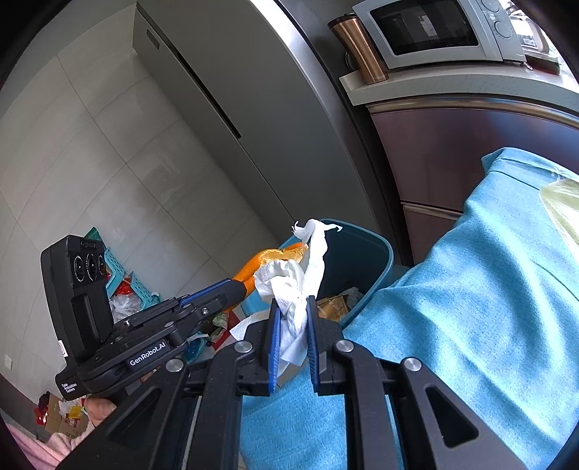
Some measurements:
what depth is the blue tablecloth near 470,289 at 11.5 cm
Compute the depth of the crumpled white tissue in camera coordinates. 11.5 cm
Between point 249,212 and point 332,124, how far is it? 99.0 cm
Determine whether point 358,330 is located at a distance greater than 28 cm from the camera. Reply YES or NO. NO
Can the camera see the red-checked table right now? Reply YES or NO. NO
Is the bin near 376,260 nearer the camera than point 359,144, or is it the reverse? The bin near 376,260
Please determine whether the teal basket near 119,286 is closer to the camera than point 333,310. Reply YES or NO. NO
